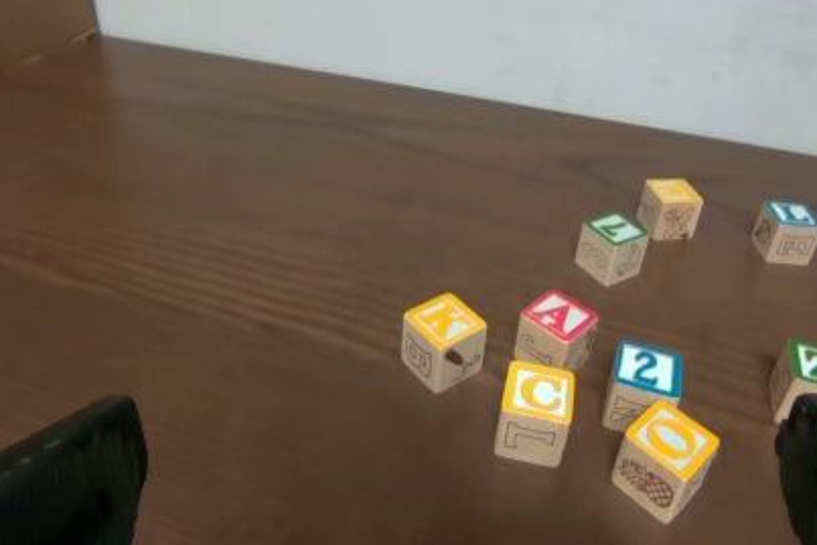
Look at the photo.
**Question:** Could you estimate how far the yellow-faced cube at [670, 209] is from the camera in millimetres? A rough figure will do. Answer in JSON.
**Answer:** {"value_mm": 432}

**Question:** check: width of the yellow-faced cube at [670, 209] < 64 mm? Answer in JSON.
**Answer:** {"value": true}

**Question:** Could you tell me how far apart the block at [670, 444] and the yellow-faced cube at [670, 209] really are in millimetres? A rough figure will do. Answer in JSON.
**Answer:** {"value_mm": 199}

